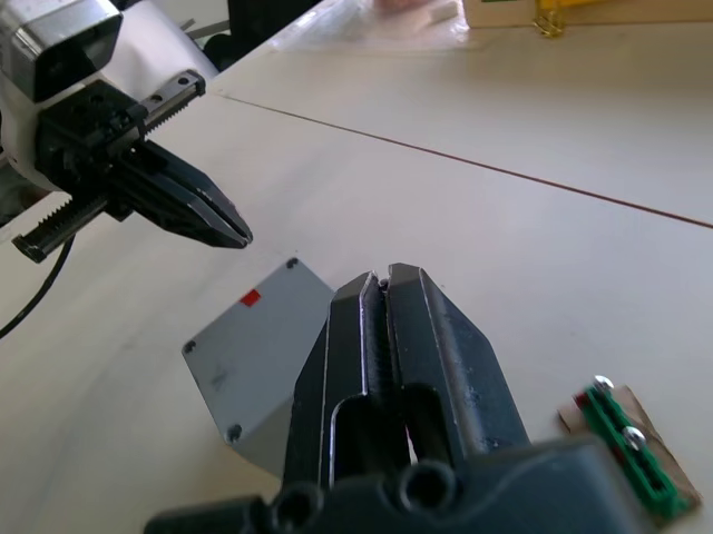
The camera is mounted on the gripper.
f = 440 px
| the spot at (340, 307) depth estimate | 8.1 cm. |
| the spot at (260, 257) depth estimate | 29.2 cm. |
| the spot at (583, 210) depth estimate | 25.0 cm. |
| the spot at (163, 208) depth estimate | 21.0 cm. |
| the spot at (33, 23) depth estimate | 16.4 cm. |
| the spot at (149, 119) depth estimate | 21.2 cm. |
